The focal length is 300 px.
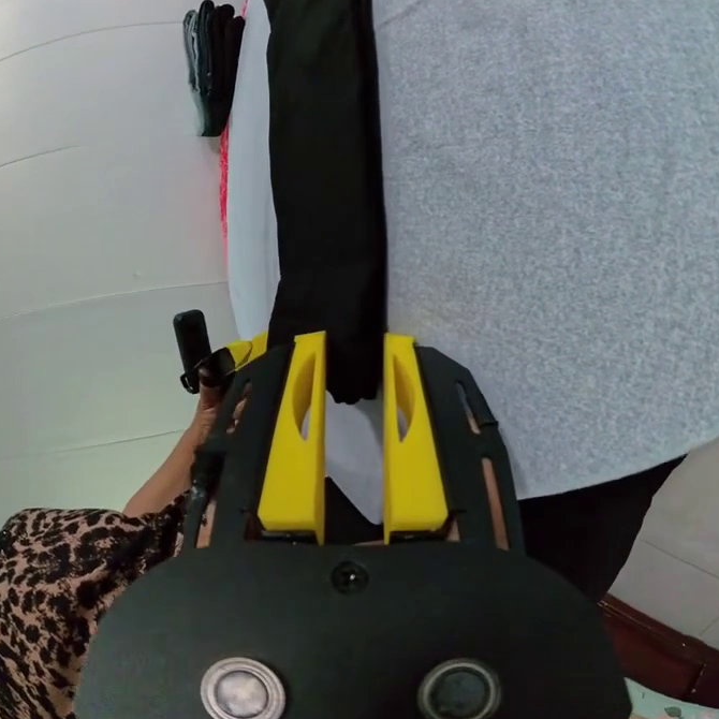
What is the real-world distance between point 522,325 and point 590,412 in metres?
0.049

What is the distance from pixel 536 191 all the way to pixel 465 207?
4.1 cm

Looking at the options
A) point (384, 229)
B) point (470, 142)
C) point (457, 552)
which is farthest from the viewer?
point (384, 229)

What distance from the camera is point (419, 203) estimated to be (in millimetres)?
164

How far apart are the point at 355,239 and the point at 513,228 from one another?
0.120 metres

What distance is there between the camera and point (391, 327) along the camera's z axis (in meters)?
0.213

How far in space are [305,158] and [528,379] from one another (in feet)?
0.839

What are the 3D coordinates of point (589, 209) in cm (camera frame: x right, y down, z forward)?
(8.8, -5.6, 8.6)

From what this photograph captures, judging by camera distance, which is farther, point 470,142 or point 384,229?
point 384,229

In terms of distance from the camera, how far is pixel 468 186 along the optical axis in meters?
0.131

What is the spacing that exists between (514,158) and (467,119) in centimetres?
3.8

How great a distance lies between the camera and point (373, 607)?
0.042 m

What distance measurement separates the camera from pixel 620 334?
0.285 feet

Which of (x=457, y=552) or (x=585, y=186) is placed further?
(x=585, y=186)

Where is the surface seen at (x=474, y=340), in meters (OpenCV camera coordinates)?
(0.061, -0.010, 0.151)

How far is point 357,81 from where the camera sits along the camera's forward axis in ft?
0.530

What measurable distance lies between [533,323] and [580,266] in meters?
0.032

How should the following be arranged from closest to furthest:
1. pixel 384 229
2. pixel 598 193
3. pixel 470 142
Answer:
pixel 598 193 < pixel 470 142 < pixel 384 229

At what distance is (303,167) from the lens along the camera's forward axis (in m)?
0.240

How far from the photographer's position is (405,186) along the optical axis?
0.558ft

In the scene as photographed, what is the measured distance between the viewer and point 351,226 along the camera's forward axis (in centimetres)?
20.9

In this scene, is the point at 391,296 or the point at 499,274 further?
the point at 391,296

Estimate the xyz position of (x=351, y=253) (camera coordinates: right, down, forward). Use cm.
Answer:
(-0.6, -7.9, 21.6)
